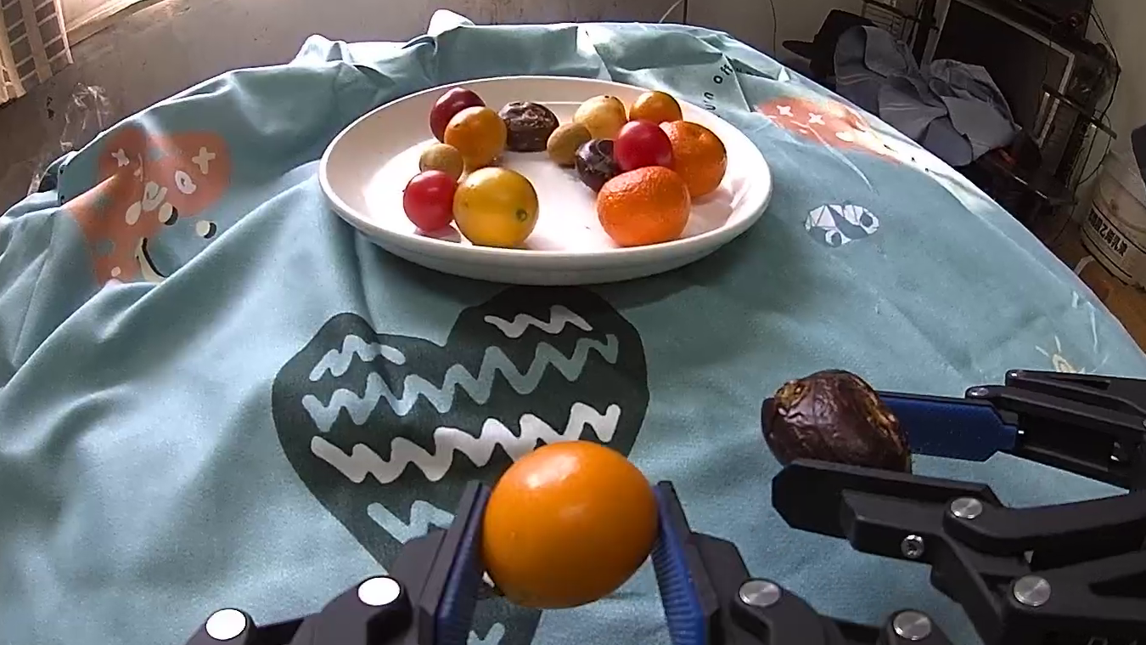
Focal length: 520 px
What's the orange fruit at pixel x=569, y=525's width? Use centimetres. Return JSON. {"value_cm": 3.6}
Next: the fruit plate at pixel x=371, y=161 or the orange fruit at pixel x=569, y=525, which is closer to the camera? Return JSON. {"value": "orange fruit"}
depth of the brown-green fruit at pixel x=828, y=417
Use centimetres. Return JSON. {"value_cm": 11.8}
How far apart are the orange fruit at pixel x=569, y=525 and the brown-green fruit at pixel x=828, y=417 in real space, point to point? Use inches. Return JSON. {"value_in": 2.8}
